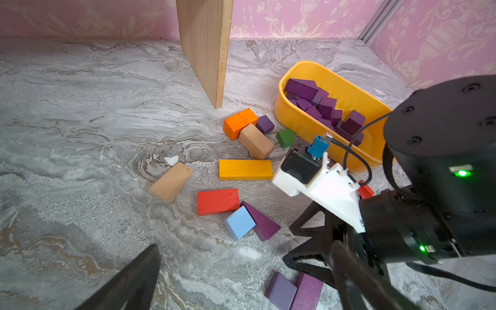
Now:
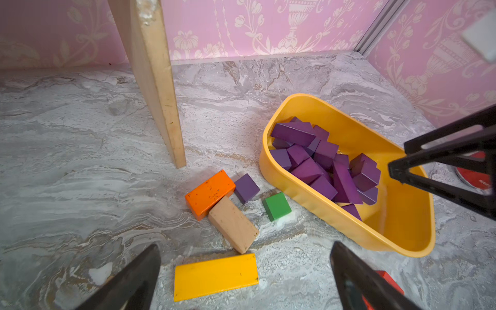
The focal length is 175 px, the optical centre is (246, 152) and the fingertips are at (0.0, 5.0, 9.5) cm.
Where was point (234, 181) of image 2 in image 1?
[257, 116]
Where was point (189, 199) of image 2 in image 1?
[227, 122]
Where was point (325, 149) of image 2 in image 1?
[326, 102]
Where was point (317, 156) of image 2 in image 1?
[319, 107]
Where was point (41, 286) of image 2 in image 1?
[138, 161]
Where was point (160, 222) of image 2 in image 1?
[206, 138]
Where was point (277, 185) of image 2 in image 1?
[287, 124]
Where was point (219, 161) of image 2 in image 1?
[244, 107]
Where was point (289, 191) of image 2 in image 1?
[297, 126]
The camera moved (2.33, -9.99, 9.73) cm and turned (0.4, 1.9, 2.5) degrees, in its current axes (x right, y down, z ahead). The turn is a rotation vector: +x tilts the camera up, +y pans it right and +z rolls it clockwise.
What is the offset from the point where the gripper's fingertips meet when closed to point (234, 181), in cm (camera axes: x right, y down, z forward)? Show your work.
Same point in image 1: (257, 116)
Lens distortion: small, but non-square pixels can throw off triangulation
Estimated depth ≈ 26.5 cm
Right of the camera ≈ -1.8 cm
Down from the camera ≈ 4.1 cm
Offset = (right, down, depth) - fingertips = (-1.8, 4.1, 26.5) - (0.0, 5.0, 9.5) = (-1.8, -0.9, 17.0) cm
Would closing now pinch that exact spot? no
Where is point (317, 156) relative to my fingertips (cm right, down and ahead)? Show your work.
Same point in image 1: (319, 107)
Lens distortion: small, but non-square pixels can throw off triangulation
Estimated depth ≈ 28.6 cm
Right of the camera = (x - centre x) * depth / focal length = (317 - 246) * 28.6 / 175 = 11.6 cm
Down from the camera = (y - centre y) * depth / focal length = (156 - 152) * 28.6 / 175 = 0.7 cm
Offset = (right, down, depth) - fingertips = (11.6, 0.7, 28.6) - (0.0, 5.0, 9.5) = (11.6, -4.3, 19.1) cm
Would closing now pinch that exact spot? no
